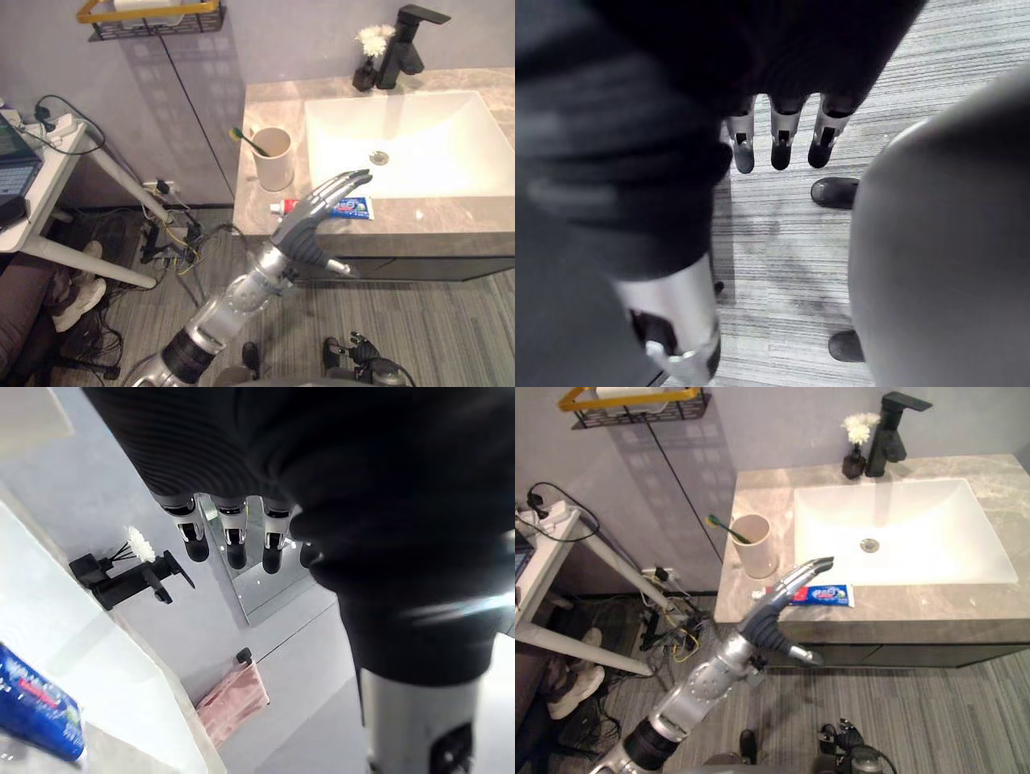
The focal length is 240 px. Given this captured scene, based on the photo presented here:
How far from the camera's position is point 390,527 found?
47 millimetres

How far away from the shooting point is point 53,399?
0.408ft

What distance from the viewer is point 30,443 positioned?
0.129 metres

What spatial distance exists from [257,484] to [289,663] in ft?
4.058

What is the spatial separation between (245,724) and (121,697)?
0.869 meters

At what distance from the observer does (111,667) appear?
0.501 m

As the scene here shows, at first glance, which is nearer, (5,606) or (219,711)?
(5,606)

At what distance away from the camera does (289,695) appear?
54.78 inches

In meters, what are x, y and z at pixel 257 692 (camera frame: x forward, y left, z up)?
(1.062, 0.027, -0.452)

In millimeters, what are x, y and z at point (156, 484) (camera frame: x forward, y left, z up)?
(82, 36, 36)

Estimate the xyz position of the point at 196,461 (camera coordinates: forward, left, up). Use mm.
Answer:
(68, 19, 36)

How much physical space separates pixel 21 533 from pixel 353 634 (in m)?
0.462

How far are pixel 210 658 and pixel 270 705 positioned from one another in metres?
0.634

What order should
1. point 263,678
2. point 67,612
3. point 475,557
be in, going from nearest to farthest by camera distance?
point 475,557 < point 67,612 < point 263,678

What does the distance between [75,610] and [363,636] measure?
0.499 metres

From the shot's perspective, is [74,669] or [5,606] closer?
[5,606]

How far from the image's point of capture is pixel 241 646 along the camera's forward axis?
36.78 inches

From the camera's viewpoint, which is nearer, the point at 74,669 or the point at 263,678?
the point at 74,669

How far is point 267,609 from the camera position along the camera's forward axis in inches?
36.42

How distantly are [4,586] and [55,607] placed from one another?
0.231ft

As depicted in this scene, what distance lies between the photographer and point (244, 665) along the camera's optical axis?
3.090 feet

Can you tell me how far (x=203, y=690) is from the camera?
0.907 meters

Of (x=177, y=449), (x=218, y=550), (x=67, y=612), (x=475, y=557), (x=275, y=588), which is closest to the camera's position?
(x=475, y=557)
